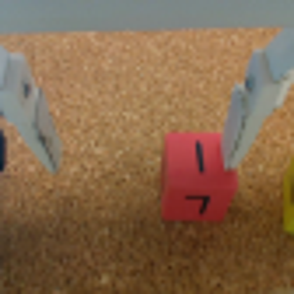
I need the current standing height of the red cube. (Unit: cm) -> 4.2
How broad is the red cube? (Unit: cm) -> 3.4
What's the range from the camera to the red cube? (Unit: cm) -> 16.9
